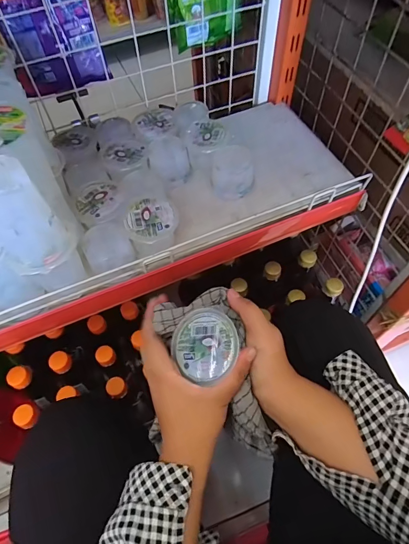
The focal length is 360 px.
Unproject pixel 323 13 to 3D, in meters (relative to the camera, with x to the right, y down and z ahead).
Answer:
(0.177, -0.386, 0.530)

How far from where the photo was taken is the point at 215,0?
0.568 meters

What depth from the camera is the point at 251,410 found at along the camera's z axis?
0.340 meters

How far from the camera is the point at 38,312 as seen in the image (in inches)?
17.10

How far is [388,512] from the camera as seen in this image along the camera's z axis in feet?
0.939

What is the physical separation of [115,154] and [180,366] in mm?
317

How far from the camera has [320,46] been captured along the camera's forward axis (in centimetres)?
56.5

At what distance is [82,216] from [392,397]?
39.3cm

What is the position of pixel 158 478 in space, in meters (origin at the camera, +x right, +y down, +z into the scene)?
(-0.041, 0.182, 0.314)

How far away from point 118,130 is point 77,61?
132 millimetres

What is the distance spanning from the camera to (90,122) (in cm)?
54.7

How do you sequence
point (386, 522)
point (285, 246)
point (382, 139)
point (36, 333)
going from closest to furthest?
point (386, 522)
point (382, 139)
point (36, 333)
point (285, 246)

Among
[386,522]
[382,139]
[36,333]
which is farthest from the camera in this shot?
[36,333]

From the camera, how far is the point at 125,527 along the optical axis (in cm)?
29.6

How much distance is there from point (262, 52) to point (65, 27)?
0.973 feet

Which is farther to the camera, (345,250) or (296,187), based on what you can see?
(345,250)

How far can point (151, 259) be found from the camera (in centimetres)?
43.3

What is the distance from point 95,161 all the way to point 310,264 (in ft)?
1.316

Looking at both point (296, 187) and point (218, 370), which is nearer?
point (218, 370)

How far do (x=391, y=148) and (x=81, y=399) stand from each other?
23.95 inches

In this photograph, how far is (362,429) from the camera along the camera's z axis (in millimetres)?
308

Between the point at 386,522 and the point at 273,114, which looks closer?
the point at 386,522

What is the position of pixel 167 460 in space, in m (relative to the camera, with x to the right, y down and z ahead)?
(-0.034, 0.171, 0.324)
